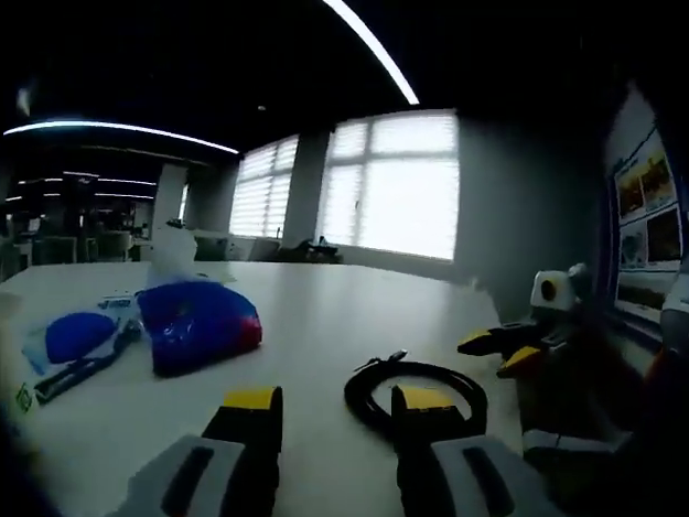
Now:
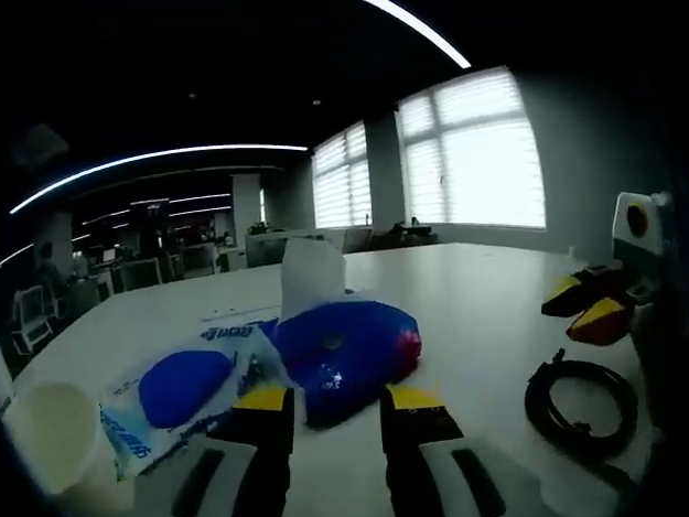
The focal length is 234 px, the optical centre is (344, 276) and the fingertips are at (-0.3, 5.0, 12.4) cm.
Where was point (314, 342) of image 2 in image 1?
[168, 308]
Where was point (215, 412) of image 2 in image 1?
[94, 356]
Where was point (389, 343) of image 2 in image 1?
[229, 321]
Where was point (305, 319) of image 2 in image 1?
[165, 289]
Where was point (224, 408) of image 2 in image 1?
[102, 355]
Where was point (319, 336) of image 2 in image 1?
[172, 305]
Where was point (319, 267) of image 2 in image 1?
[179, 249]
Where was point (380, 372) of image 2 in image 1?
[216, 341]
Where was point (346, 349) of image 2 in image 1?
[189, 317]
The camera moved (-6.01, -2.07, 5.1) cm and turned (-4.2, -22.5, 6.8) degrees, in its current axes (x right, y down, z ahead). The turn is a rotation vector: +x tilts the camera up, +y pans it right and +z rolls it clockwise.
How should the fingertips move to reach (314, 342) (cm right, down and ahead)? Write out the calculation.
Match in image 1: (168, 308)
Lens distortion: too large to triangulate
Depth ≈ 17.8 cm
Right of the camera = (x − centre x) × depth / focal length = (314 − 344) × 17.8 / 234 = -2.3 cm
Down from the camera = (y − centre y) × depth / focal length = (342 − 276) × 17.8 / 234 = 5.0 cm
From the fingertips = (right, down, depth) − fingertips = (-2.3, 5.0, 17.8) − (-0.3, 5.0, 12.4) = (-2.0, 0.0, 5.4) cm
Between the fingers? no
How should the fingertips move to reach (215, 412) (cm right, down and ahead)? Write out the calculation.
Match in image 1: (94, 356)
Lens distortion: too large to triangulate
Depth ≈ 14.1 cm
Right of the camera ≈ -10.2 cm
Down from the camera ≈ 10.8 cm
From the fingertips = (right, down, depth) − fingertips = (-10.2, 10.8, 14.1) − (-0.3, 5.0, 12.4) = (-9.9, 5.8, 1.7) cm
Between the fingers? no
